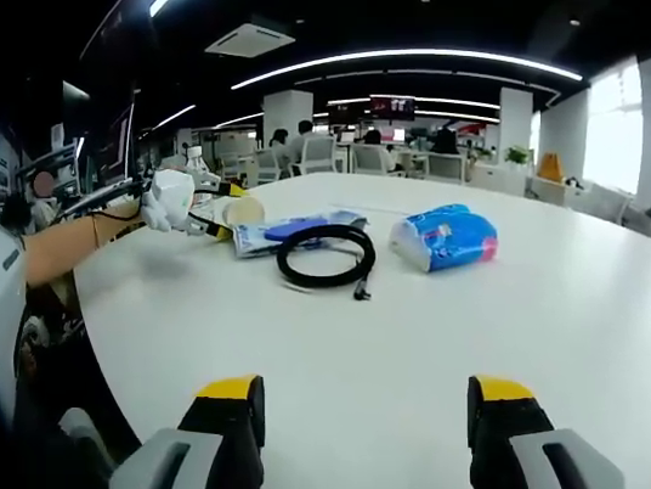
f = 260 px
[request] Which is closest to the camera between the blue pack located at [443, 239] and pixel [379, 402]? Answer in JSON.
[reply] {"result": "pixel [379, 402]"}
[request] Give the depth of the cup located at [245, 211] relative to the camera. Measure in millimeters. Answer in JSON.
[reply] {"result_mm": 462}
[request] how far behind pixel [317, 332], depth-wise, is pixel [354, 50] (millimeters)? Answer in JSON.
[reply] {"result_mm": 3246}
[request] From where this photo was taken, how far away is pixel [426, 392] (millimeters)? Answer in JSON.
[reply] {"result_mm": 145}
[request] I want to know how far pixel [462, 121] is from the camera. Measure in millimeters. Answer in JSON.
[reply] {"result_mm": 4501}
